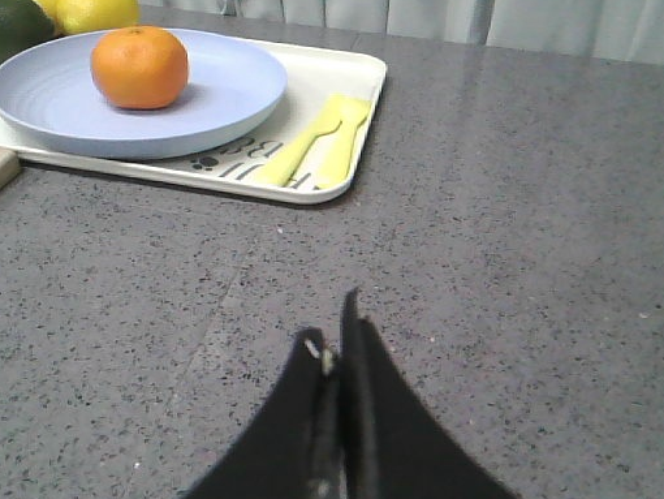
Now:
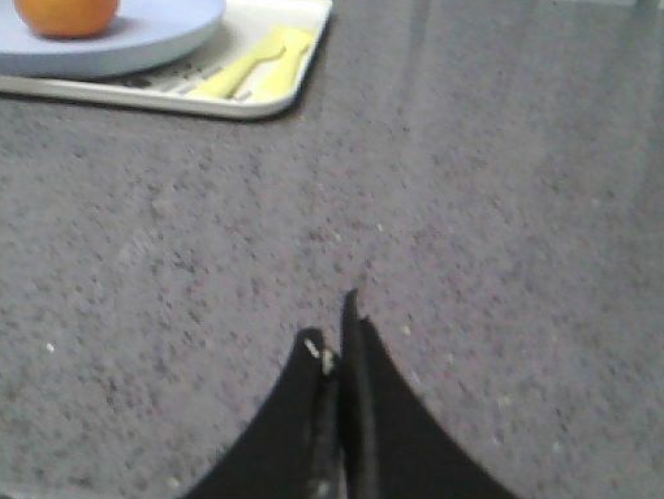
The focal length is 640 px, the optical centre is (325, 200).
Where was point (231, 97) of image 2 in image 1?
[292, 179]
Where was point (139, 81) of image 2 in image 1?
[207, 159]
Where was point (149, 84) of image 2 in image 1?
[216, 162]
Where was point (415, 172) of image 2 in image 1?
[466, 271]
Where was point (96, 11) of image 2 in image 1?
[168, 86]
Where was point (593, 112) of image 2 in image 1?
[643, 202]
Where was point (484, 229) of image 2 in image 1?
[532, 342]
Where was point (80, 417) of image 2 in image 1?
out of view
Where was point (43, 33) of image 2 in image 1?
[119, 105]
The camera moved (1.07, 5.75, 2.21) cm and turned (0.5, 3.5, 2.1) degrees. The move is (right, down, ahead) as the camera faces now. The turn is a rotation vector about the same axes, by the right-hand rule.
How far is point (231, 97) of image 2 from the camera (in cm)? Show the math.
In image 1: (292, 179)
Lens distortion: small
Corrected for the turn = (292, 179) rotated by (-0.5, -3.5, -2.1) degrees = (252, 186)
Parallax in y = 186 - 97 = 89 px
Pixels from centre = 186 - 200 = -14 px
Depth = (focal length * move down - pixels from centre * move ahead) / parallax = (640 * 5.75 - (-14) * 2.21) / 89 = (3680 - (-30.94)) / 89 = 3710.94 / 89 = 41.7 cm
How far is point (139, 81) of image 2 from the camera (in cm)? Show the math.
In image 1: (207, 159)
Lens distortion: small
Corrected for the turn = (207, 159) rotated by (-0.5, -3.5, -2.1) degrees = (165, 169)
Parallax in y = 169 - 81 = 88 px
Pixels from centre = 169 - 200 = -31 px
Depth = (focal length * move down - pixels from centre * move ahead) / parallax = (640 * 5.75 - (-31) * 2.21) / 88 = (3680 - (-68.51)) / 88 = 3748.51 / 88 = 42.6 cm
